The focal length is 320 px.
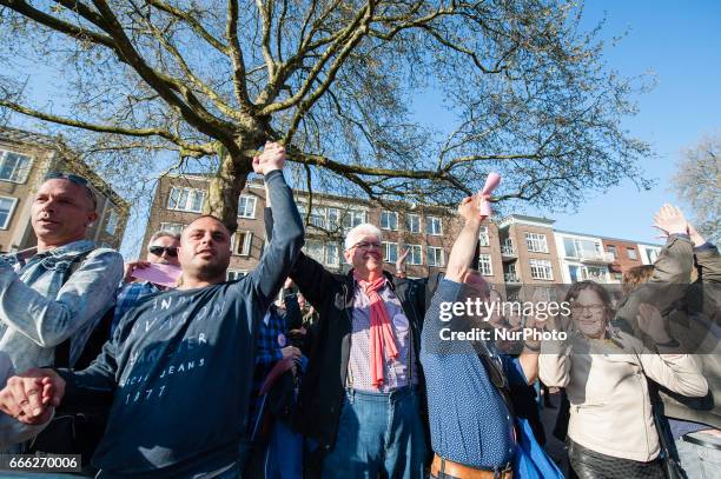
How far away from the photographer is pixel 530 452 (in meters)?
1.81

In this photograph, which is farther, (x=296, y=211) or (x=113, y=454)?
(x=296, y=211)

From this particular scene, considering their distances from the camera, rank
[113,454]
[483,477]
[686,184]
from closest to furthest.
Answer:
[113,454] → [483,477] → [686,184]

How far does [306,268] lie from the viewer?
2.34m

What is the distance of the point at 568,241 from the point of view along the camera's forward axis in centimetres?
4319

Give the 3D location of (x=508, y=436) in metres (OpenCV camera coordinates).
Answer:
(0.77, 1.02, 1.69)

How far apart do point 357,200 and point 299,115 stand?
354 cm

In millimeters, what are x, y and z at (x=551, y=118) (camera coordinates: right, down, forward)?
(3791, -2403, 6426)

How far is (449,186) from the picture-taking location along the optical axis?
25.3 feet

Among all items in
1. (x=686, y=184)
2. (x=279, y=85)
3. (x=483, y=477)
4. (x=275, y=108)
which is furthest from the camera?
(x=686, y=184)

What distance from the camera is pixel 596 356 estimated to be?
2.11 meters

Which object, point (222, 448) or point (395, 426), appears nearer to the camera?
point (222, 448)

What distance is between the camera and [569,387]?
85.4 inches

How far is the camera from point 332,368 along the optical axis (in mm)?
2021

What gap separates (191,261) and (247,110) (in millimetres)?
4730

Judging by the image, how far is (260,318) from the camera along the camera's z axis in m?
1.71

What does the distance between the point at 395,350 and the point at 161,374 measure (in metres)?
1.24

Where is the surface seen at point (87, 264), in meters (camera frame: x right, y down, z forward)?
(-1.37, 0.12, 1.63)

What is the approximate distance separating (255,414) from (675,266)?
2767 millimetres

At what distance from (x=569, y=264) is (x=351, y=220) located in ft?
136

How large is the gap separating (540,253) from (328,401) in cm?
4501

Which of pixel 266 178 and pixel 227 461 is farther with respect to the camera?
pixel 266 178

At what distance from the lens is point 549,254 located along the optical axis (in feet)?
135
